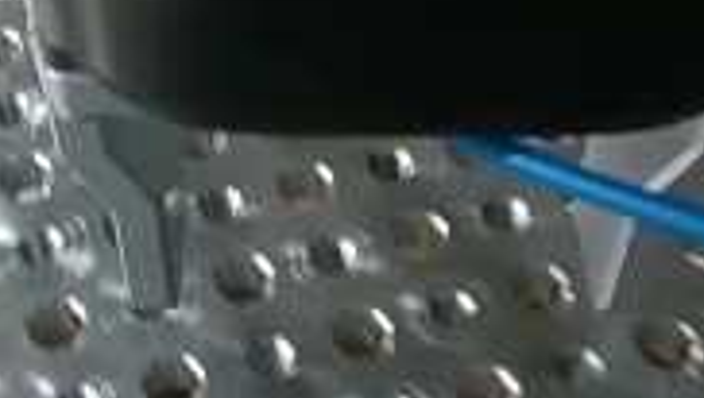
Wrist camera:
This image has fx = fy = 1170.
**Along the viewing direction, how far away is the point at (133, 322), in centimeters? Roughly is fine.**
17

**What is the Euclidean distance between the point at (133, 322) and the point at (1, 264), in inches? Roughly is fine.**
1

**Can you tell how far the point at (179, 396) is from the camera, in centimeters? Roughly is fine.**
17

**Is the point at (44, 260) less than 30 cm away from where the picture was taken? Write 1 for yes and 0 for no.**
1

